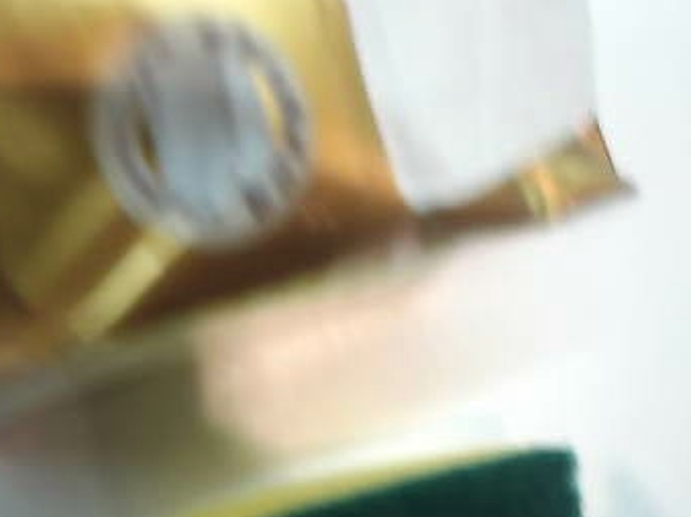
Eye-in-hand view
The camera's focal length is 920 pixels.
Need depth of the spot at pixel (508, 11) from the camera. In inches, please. Roughly 5.2 inches.
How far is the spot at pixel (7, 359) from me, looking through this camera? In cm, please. Roughly 9.6 centimetres.
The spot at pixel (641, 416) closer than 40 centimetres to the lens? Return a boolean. True
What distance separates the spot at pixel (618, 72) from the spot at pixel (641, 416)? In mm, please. Roughly 84 millimetres.
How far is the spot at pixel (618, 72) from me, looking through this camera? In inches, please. Roughly 9.1 inches.
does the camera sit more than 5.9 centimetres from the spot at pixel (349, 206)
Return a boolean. True
